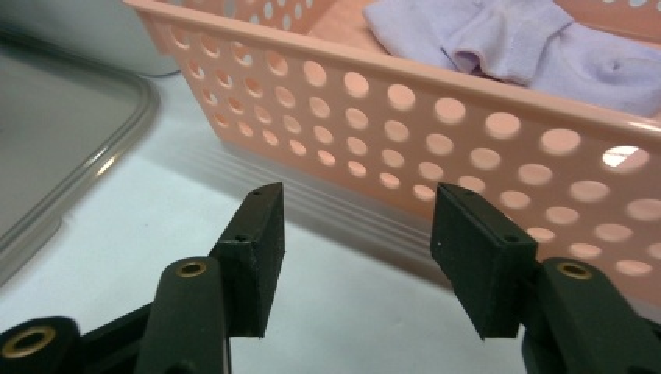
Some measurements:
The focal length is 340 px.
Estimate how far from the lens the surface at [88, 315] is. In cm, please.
14.0
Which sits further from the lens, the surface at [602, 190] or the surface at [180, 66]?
surface at [180, 66]
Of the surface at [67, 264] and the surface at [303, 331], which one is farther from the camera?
surface at [67, 264]
